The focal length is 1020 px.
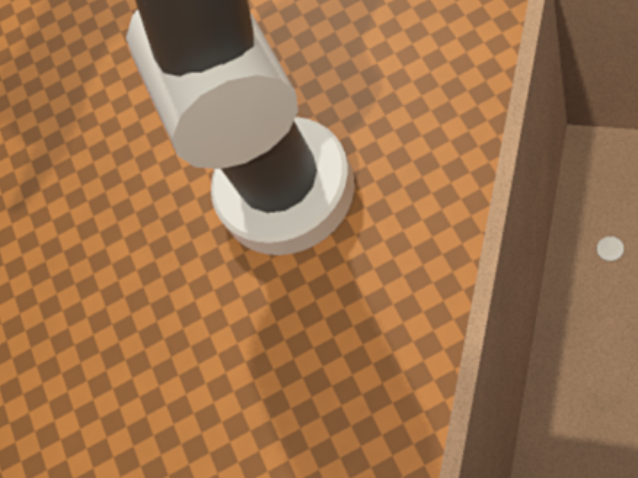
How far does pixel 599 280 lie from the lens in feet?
2.75

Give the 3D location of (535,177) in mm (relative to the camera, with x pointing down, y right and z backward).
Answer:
(-46, 161, -752)

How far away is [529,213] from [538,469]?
0.668 feet

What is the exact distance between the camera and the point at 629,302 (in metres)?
0.82

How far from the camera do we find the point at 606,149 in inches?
34.84

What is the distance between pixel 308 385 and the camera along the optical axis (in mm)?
872

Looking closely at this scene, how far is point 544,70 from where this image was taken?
2.426ft

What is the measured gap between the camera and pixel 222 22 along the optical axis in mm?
695

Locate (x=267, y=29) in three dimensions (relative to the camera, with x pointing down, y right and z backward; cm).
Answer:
(-21.4, -5.2, -104.8)

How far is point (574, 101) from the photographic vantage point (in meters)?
0.87

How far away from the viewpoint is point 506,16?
976 mm

